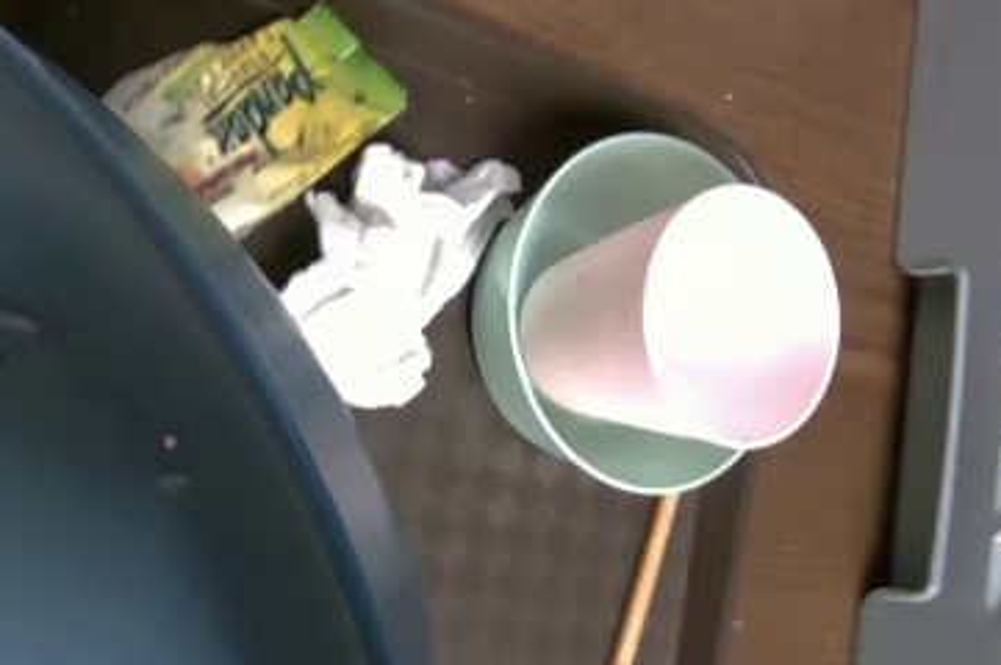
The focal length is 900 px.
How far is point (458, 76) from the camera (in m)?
0.316
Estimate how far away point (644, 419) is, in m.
0.272
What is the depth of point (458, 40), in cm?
31.2
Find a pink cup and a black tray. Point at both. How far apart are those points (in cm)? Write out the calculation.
Pink cup: pixel (683, 320), depth ~ 25.6 cm
Black tray: pixel (522, 533), depth ~ 33.1 cm
Offset in the image plane ~ 7.9 cm
Depth offset = 33.1 - 25.6 = 7.5 cm
Distance = sqrt(offset in the image plane**2 + depth offset**2) = sqrt(7.9**2 + 7.5**2) = 10.9 cm
